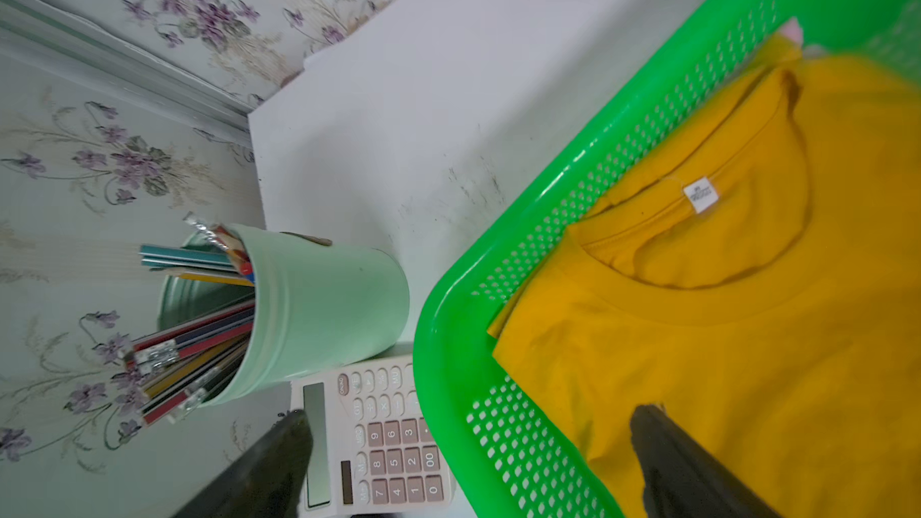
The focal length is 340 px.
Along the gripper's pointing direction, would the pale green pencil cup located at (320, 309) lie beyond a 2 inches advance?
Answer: Yes.
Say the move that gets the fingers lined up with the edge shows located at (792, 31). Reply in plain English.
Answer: Correction is 7.5 inches right and 3.8 inches up.
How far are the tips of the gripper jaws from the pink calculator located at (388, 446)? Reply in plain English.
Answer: It's 10.0 inches.
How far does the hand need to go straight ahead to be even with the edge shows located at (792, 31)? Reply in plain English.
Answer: Around 6.6 inches forward.
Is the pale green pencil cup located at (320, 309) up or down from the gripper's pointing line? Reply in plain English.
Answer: It's down.
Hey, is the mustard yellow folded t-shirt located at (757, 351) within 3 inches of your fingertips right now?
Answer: No.
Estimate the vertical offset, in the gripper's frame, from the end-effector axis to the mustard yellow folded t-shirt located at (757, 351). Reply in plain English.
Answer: It's 2.3 inches down in the gripper's frame.
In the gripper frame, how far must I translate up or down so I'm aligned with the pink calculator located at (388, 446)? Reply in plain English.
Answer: You'd move 8.2 inches down.
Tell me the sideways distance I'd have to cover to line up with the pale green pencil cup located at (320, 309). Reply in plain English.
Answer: I'd say 4.3 inches left.
